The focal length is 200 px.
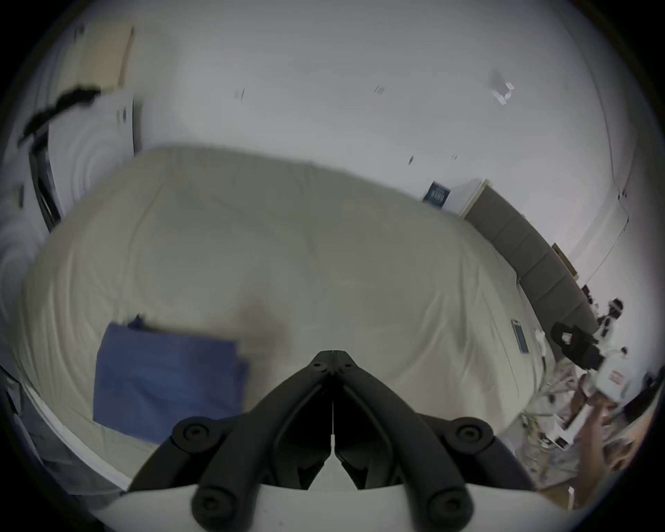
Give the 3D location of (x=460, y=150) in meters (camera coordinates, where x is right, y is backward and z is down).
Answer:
(0.778, -0.901, -0.713)

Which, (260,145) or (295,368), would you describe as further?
(260,145)

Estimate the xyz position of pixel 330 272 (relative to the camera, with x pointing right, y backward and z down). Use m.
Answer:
(-0.005, -0.434, 0.011)

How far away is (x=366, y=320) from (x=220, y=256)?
322mm

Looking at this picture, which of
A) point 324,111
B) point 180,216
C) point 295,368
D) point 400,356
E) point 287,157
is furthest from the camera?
point 287,157

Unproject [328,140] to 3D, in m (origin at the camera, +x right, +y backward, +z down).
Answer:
(-0.023, -0.847, -0.630)

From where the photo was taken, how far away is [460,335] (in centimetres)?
41.1

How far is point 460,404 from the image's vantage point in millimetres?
273

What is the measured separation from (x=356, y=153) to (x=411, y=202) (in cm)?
46.5

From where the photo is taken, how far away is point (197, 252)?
1.149 feet

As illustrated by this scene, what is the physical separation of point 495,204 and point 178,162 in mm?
1844

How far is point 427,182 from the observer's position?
105.6 centimetres

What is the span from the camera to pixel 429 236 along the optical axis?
0.77m

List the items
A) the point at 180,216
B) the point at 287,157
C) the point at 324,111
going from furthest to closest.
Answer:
the point at 287,157, the point at 324,111, the point at 180,216

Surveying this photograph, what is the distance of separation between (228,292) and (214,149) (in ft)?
2.92

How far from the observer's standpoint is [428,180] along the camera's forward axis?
3.436 ft

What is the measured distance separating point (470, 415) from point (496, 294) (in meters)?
0.57

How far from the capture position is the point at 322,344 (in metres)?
0.31

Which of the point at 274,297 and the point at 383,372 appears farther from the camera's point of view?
the point at 274,297

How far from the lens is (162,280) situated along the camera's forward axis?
0.912 ft

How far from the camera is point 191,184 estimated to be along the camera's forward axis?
527 mm

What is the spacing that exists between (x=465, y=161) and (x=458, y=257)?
744mm

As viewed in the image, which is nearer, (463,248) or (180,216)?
(180,216)
